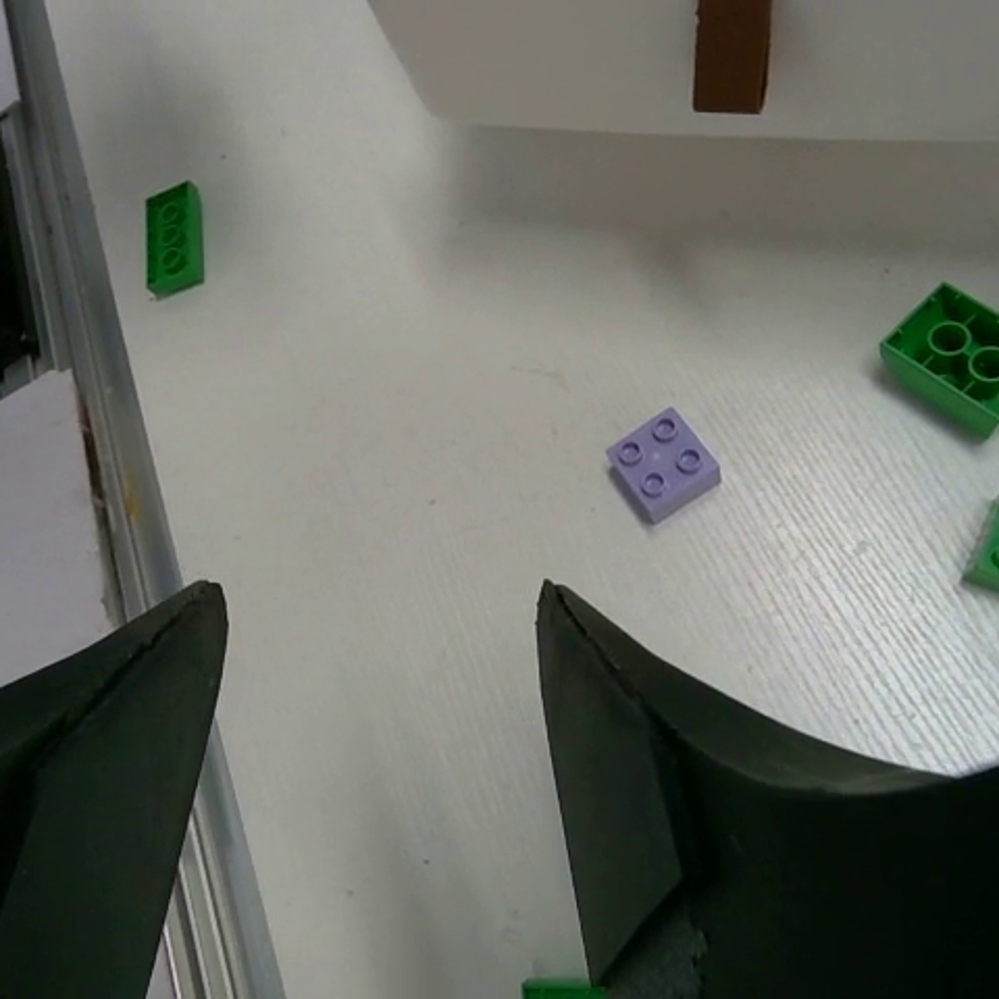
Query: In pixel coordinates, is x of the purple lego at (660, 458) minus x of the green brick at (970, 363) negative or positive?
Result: negative
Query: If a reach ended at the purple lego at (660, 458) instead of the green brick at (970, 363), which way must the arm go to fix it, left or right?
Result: right
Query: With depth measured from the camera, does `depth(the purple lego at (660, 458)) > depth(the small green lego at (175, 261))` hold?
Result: no
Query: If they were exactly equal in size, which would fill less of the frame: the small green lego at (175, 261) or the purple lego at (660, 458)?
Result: the small green lego
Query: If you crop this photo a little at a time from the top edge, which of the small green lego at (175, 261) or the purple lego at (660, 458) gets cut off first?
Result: the small green lego
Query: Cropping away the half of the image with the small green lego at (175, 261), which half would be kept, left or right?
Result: right
